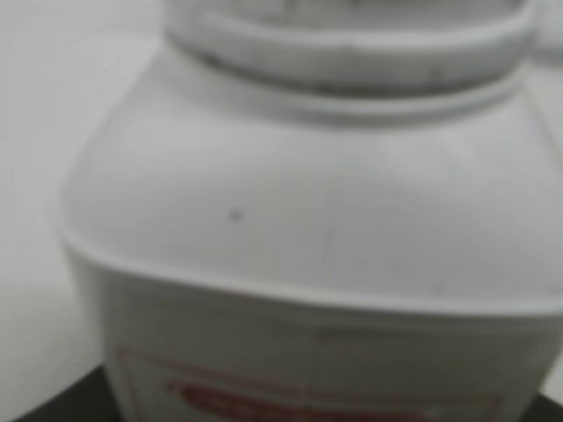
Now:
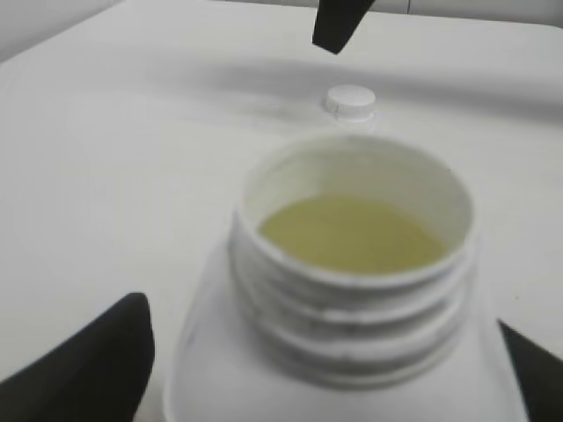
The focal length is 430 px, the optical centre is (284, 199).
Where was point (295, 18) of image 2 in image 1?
out of view
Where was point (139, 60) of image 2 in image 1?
out of view
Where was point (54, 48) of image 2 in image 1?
out of view
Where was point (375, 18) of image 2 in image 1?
out of view
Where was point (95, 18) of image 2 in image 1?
out of view
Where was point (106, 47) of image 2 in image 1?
out of view
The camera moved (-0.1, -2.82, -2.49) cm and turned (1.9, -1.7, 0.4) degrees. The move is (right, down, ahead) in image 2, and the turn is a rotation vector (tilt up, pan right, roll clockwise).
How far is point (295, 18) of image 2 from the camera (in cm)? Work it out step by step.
Same point in image 1: out of view, so can't triangulate
Depth by eye ≈ 49.9 cm
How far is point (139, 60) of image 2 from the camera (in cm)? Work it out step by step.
Same point in image 1: out of view, so can't triangulate
Depth by eye ≈ 39.0 cm
